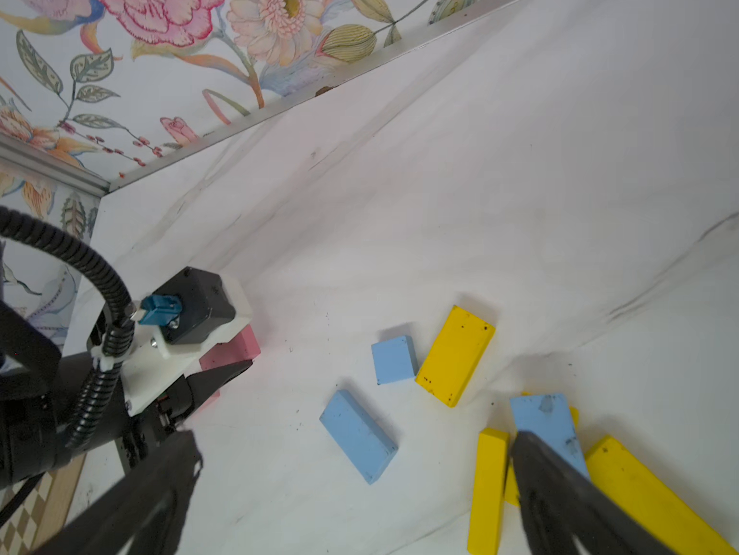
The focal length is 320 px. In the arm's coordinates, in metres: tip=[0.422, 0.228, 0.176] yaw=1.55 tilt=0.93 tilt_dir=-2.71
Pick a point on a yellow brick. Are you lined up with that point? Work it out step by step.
Yellow brick: pixel (465, 336)
Spot straight below the gripper: (467, 420)
Gap right in the picture ≈ 0.007 m
Gap up in the picture ≈ 0.052 m
Picture right, in the arm's axes = (cos(yaw), sin(yaw)) = (cos(1.55), sin(1.55)) = (0.021, 1.000)
Picture up, in the arm's axes = (-sin(yaw), cos(yaw)) = (-1.000, 0.021)
Move = gap right × picture right + gap up × picture up = 0.007 × (0.021, 1.000) + 0.052 × (-1.000, 0.021) = (-0.052, 0.008) m
Target = tip + move = (0.422, 0.228) + (-0.052, 0.008) = (0.370, 0.236) m
Length of the move = √((-0.052)² + 0.008²) = 0.053 m
Lined up (within 0.02 m)? 0.053 ≥ 0.02, so no
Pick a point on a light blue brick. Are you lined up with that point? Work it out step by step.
Light blue brick: pixel (542, 417)
Spot straight below the gripper: (467, 420)
Gap right in the picture ≈ 0.047 m
Gap up in the picture ≈ 0.005 m
Picture right, in the arm's axes = (cos(yaw), sin(yaw)) = (cos(1.55), sin(1.55)) = (0.021, 1.000)
Picture up, in the arm's axes = (-sin(yaw), cos(yaw)) = (-1.000, 0.021)
Move = gap right × picture right + gap up × picture up = 0.047 × (0.021, 1.000) + 0.005 × (-1.000, 0.021) = (-0.004, 0.047) m
Target = tip + move = (0.422, 0.228) + (-0.004, 0.047) = (0.418, 0.275) m
Length of the move = √((-0.004)² + 0.047²) = 0.047 m
Lined up (within 0.02 m)? 0.047 ≥ 0.02, so no
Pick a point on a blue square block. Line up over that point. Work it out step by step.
Blue square block: pixel (394, 354)
Spot straight below the gripper: (467, 420)
Gap right in the picture ≈ -0.047 m
Gap up in the picture ≈ 0.043 m
Picture right, in the arm's axes = (cos(yaw), sin(yaw)) = (cos(1.55), sin(1.55)) = (0.021, 1.000)
Picture up, in the arm's axes = (-sin(yaw), cos(yaw)) = (-1.000, 0.021)
Move = gap right × picture right + gap up × picture up = -0.047 × (0.021, 1.000) + 0.043 × (-1.000, 0.021) = (-0.044, -0.046) m
Target = tip + move = (0.422, 0.228) + (-0.044, -0.046) = (0.378, 0.182) m
Length of the move = √((-0.044)² + (-0.046)²) = 0.064 m
Lined up already (within 0.02 m)? 0.064 ≥ 0.02, so no
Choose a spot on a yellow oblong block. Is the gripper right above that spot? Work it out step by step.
Yellow oblong block: pixel (619, 472)
Spot straight below the gripper: (467, 420)
Gap right in the picture ≈ 0.078 m
Gap up in the picture ≈ -0.020 m
Picture right, in the arm's axes = (cos(yaw), sin(yaw)) = (cos(1.55), sin(1.55)) = (0.021, 1.000)
Picture up, in the arm's axes = (-sin(yaw), cos(yaw)) = (-1.000, 0.021)
Move = gap right × picture right + gap up × picture up = 0.078 × (0.021, 1.000) + (-0.020) × (-1.000, 0.021) = (0.022, 0.078) m
Target = tip + move = (0.422, 0.228) + (0.022, 0.078) = (0.444, 0.306) m
Length of the move = √(0.022² + 0.078²) = 0.081 m
Lined up (within 0.02 m)? 0.081 ≥ 0.02, so no
